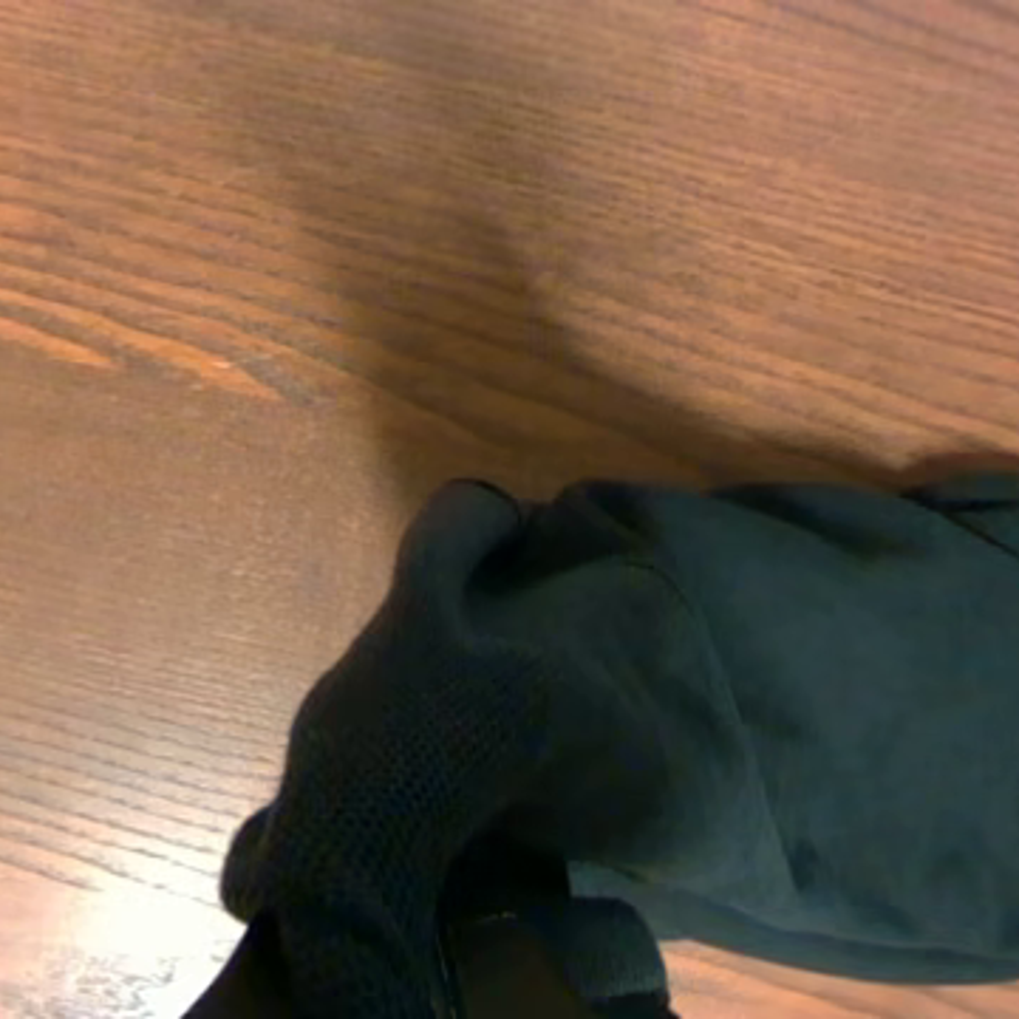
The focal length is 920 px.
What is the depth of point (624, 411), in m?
0.347
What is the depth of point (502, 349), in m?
0.346
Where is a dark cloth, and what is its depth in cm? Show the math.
Pixel: (876, 726)
Edge pixels: (754, 487), (757, 951)
Span in pixels = sqrt((757 - 754)**2 + (951 - 487)**2) = 464 px
True span ~ 15.9 cm
Depth = focal length * true span / span in pixels = 920 * 15.9 / 464 = 31.5 cm
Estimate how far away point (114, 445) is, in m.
0.333
